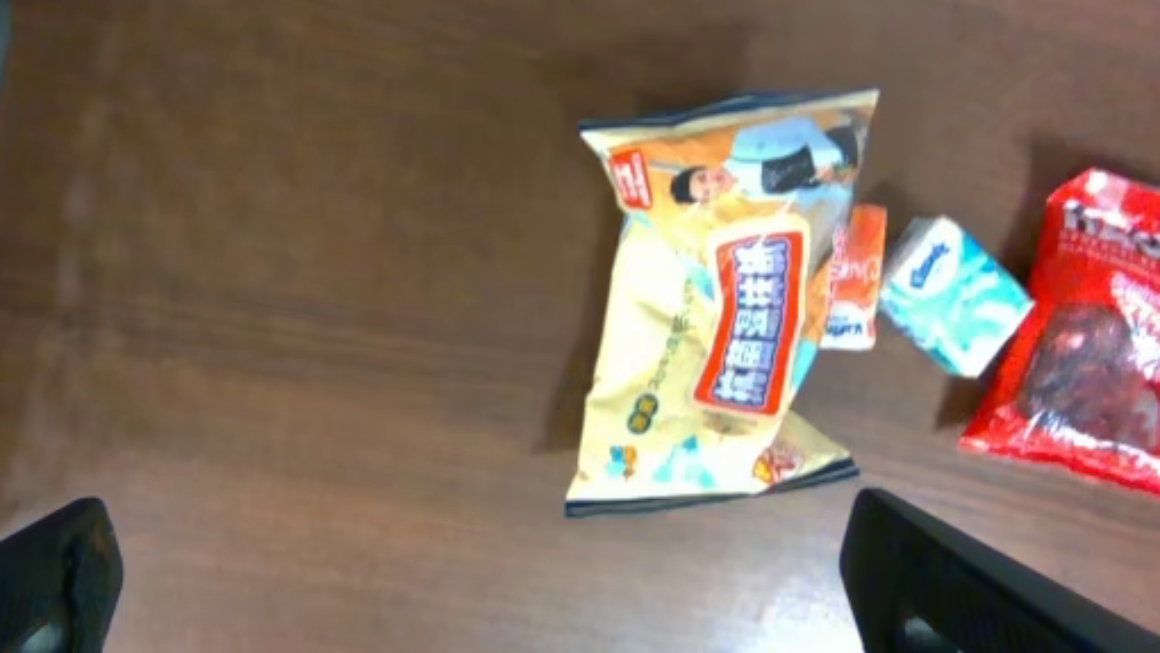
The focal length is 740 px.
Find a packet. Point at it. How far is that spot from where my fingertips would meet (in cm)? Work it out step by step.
Where the fingertips would meet: at (480, 536), depth ≈ 9.5 cm
Packet: at (1083, 410), depth ≈ 38.5 cm
Ahead = object depth - fingertip depth = 38.5 - 9.5 = 29.0 cm
Right of the fingertips ≈ 31.5 cm
Down from the fingertips ≈ 3.8 cm
Total distance = √(ahead² + right² + down²) = √(29.0² + 31.5² + 3.8²) = 43.0 cm
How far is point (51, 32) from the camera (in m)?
0.36
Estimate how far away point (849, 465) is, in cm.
34.4
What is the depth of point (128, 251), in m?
0.37
